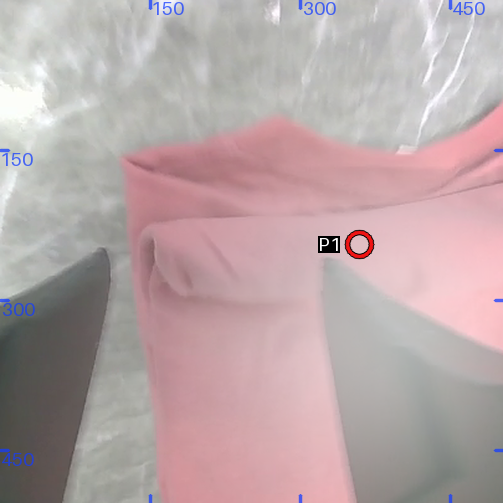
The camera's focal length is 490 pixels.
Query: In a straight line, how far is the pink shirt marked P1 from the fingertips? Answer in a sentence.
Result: The gap from the gripper tips to the pink shirt marked P1 is around 10.3 cm.
